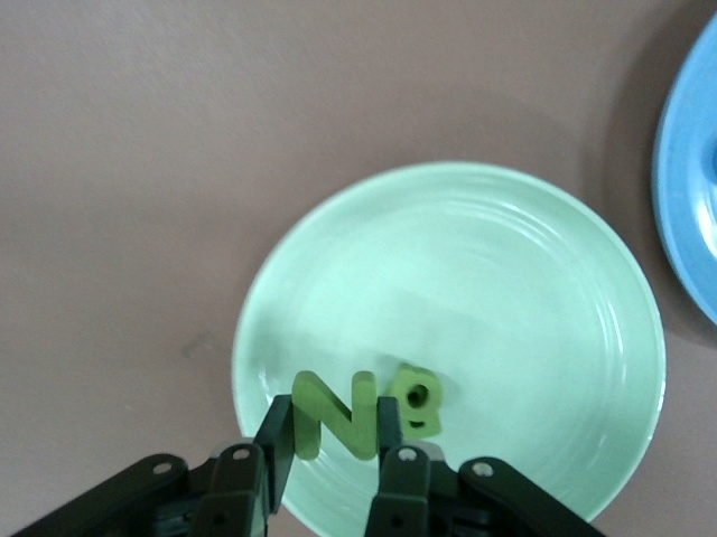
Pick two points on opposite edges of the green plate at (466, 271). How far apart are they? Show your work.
Physical span ≈ 18.8 cm
Opposite edges: (260, 272), (665, 373)
Span in the image = √((665 - 260)² + (373 - 272)²) = 417 px
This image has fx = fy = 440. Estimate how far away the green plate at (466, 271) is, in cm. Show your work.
Depth = focal length × physical span / span in the image = 440 × 18.8 / 417 = 19.8 cm
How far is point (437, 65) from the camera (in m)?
0.205
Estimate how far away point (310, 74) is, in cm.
20.6
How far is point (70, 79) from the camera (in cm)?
20.8
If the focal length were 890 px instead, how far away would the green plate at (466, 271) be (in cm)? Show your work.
Depth = focal length × physical span / span in the image = 890 × 18.8 / 417 = 40.1 cm
